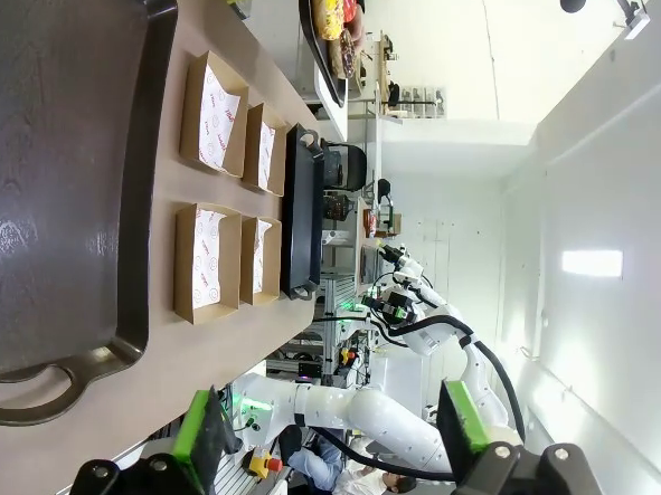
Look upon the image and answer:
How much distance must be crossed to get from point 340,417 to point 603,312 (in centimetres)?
244.3

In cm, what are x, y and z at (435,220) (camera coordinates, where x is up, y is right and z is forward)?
(32.8, 126.9, 477.6)

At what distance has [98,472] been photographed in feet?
0.26

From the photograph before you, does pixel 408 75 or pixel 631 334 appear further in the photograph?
pixel 408 75

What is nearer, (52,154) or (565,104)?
(52,154)

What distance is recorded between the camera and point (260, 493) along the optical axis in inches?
41.81

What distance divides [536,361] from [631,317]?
1467 mm

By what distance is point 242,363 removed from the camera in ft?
2.17

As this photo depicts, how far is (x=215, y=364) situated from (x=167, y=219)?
0.786 ft

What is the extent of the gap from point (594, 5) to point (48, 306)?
5.12 metres

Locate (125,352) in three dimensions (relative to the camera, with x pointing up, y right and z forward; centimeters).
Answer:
(-9.7, -19.1, 33.7)

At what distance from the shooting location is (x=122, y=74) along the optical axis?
33.1cm

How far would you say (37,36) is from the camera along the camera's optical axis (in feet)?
0.72

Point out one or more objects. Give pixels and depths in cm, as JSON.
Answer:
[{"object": "brown tray", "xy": [46, 156], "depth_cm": 25.3}]

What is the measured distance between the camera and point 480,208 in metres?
4.63

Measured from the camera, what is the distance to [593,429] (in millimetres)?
2198

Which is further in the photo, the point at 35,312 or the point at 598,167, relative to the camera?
the point at 598,167

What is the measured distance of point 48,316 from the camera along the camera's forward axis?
260mm
